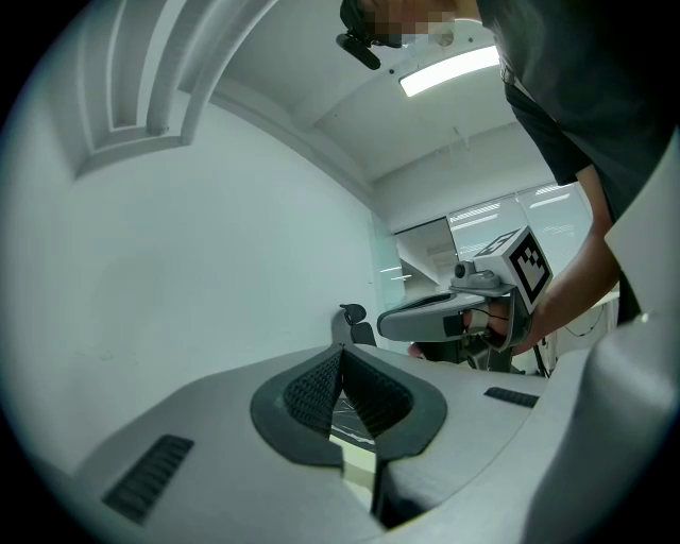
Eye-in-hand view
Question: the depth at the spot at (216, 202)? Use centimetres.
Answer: 68.5

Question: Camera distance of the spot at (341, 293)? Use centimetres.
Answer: 133.8

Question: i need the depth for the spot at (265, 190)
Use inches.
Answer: 36.2

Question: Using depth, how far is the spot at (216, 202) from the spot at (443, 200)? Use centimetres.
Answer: 264.9

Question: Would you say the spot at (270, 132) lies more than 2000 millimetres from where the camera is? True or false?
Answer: false

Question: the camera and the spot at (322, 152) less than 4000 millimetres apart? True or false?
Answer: true

